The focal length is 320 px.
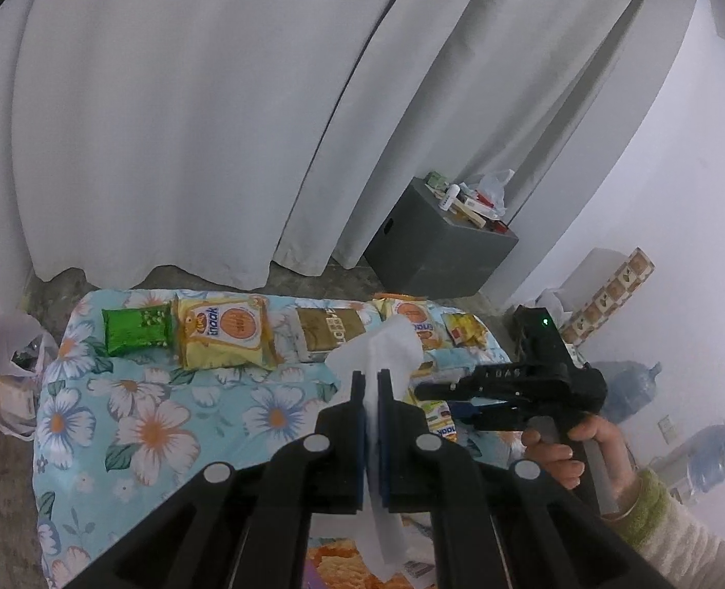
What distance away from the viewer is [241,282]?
3.326 feet

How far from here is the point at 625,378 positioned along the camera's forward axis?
4.083 feet

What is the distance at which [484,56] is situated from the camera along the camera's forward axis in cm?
70.4

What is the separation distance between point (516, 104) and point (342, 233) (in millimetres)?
962

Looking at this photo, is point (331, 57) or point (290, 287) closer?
point (331, 57)

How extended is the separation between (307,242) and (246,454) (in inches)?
37.23

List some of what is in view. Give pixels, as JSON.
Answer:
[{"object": "white plastic bag", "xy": [383, 350]}]

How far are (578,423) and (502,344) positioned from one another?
1304 millimetres

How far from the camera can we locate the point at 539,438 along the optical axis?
0.216 m

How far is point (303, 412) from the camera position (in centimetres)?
26.5

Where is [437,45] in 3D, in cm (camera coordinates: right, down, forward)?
(20.9, -70.5, 67.1)

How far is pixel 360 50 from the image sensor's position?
0.679m

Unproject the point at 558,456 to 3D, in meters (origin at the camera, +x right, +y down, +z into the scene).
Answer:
(0.161, 0.131, 0.198)

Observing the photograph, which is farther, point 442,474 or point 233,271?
point 233,271

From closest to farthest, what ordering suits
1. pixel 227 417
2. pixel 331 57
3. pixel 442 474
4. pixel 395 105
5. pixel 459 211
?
1. pixel 442 474
2. pixel 227 417
3. pixel 331 57
4. pixel 395 105
5. pixel 459 211

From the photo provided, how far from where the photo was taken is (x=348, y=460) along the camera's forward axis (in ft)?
0.243

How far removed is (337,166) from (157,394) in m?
0.865

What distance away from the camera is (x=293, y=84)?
663 millimetres
